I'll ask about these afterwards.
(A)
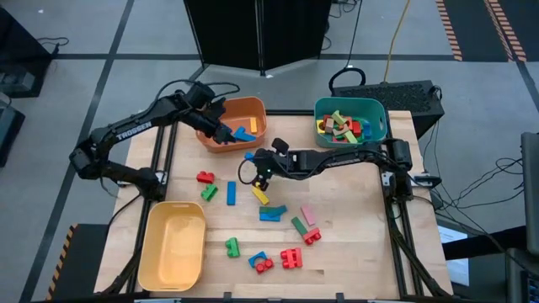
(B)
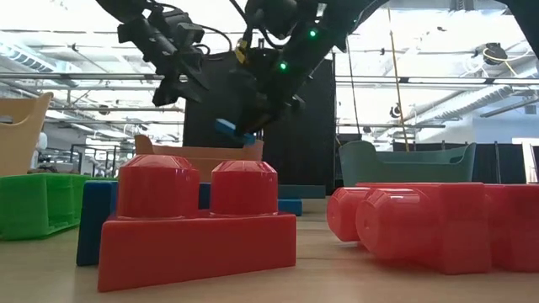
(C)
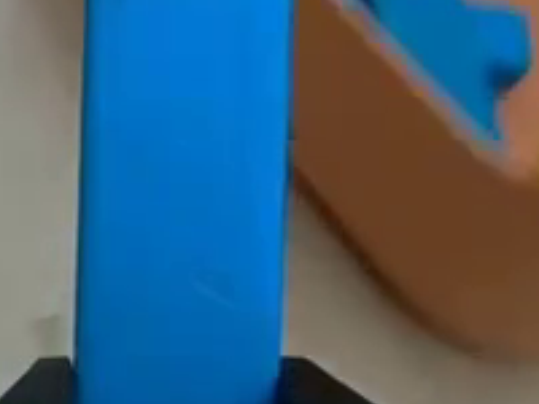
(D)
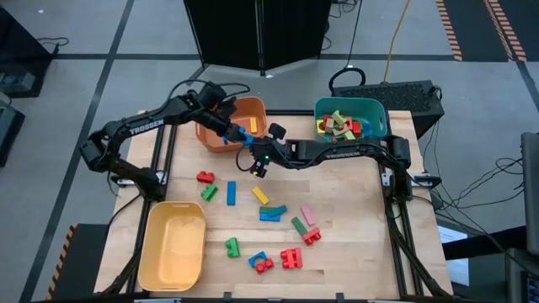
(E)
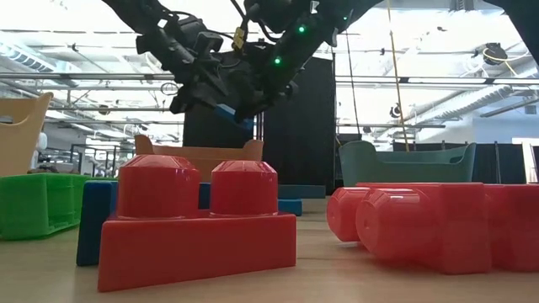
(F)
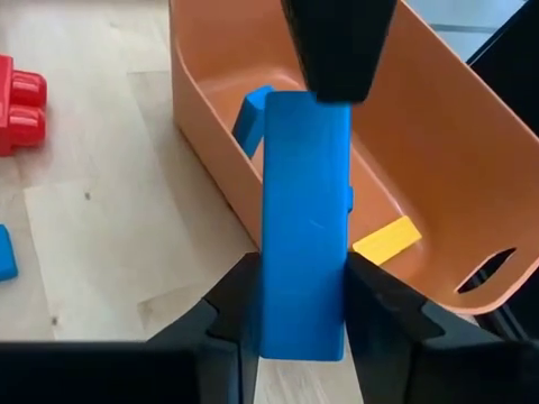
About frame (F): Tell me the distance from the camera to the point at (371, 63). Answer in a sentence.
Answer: It's roughly 7.5 centimetres from the lens.
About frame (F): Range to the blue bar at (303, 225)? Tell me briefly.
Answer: 10.2 centimetres from the camera.
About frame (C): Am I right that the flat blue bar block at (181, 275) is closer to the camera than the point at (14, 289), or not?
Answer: Yes.
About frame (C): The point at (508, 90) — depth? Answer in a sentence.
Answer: The camera is 31.0 centimetres from the point at (508, 90).
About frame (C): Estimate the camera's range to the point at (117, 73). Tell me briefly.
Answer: Maybe 10.2 centimetres.
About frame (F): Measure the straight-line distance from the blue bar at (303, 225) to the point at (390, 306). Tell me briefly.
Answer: Around 3.7 centimetres, point to point.
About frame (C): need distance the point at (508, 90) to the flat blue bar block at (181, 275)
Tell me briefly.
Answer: Approximately 23.0 centimetres.
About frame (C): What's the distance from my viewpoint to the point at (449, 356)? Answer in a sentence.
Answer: I'd say 25.4 centimetres.
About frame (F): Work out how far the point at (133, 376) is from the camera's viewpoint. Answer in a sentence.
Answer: Its depth is about 3.6 centimetres.
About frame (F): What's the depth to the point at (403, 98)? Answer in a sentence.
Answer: I'd estimate 31.3 centimetres.
